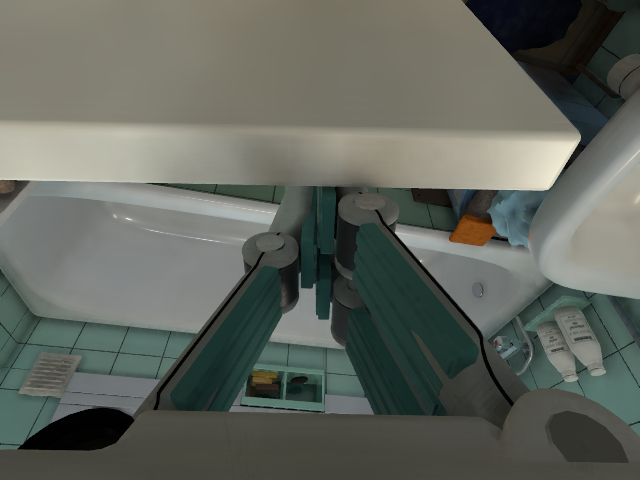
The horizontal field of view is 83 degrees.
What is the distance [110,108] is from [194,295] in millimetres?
1417

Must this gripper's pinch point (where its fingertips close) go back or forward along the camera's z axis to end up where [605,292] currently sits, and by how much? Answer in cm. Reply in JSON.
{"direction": "forward", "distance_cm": 54.0}

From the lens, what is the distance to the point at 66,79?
96 millimetres

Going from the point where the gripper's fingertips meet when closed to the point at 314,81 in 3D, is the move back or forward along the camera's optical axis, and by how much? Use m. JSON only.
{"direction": "back", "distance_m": 0.033}

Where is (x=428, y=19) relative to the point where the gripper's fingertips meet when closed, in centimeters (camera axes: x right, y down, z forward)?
(4.1, -7.2, 0.4)

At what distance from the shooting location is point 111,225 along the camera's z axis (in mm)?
1440

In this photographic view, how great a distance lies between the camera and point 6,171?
90 mm

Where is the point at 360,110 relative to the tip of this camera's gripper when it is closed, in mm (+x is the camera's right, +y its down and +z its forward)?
(11, -21, -44)

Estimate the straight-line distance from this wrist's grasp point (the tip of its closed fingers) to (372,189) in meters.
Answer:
0.972

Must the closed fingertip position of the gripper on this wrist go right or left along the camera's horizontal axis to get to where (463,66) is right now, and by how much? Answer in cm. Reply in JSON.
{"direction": "right", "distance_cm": 4.3}

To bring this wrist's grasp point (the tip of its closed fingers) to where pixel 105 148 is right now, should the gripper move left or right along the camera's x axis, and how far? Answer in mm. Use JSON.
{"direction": "left", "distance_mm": 50}

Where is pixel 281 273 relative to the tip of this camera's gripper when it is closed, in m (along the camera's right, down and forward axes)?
(-0.009, 0.019, -0.039)

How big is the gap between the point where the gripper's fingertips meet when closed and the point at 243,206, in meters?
0.796

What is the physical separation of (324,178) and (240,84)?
34 mm

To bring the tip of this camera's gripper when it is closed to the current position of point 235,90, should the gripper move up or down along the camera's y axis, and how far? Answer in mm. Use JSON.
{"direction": "up", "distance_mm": 28}

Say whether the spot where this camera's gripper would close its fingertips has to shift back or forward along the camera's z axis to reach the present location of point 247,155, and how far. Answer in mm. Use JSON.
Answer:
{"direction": "back", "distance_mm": 45}

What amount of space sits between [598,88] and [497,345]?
32.76 inches

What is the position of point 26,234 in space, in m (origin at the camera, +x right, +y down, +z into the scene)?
(-0.880, -0.016, 1.077)

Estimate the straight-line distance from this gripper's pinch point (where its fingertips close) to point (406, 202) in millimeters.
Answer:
980

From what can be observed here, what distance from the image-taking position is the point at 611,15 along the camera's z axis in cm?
105.6
